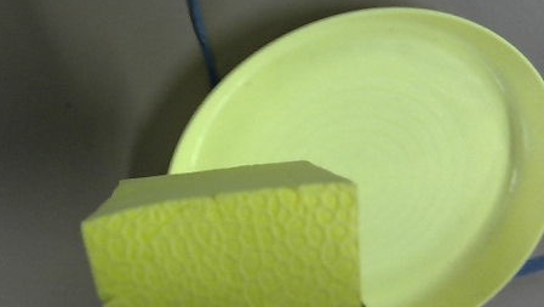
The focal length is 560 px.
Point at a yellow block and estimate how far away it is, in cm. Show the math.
Pixel: (232, 279)
Edge pixels: (97, 288), (359, 276)
Size in the image = √((359 − 97)² + (288 − 276)²) = 262 px
True size ≈ 5.9 cm
Distance from the camera = focal length × true size / size in the image = 560 × 5.9 / 262 = 12.6 cm
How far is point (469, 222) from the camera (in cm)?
29.1
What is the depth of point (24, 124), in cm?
25.6
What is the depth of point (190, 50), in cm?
25.0
